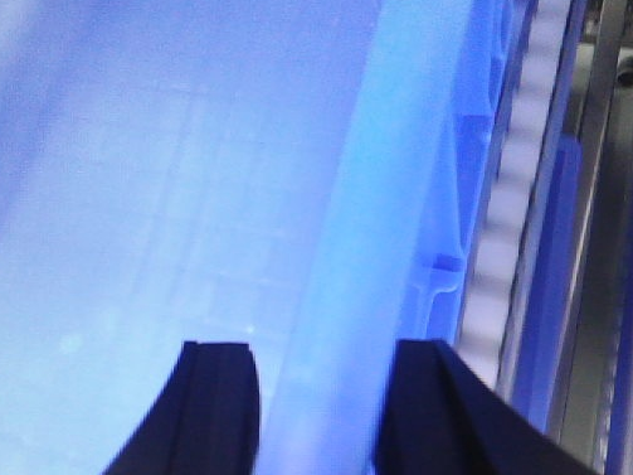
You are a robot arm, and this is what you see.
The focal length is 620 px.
The estimated depth of the spot at pixel (38,423) from the camera is 27 centimeters.
Of the two, the spot at pixel (20,252) and the spot at pixel (587,469), the one nearest the camera is the spot at pixel (587,469).
The camera's distance to the spot at pixel (259,120) comes out to 30 centimeters.
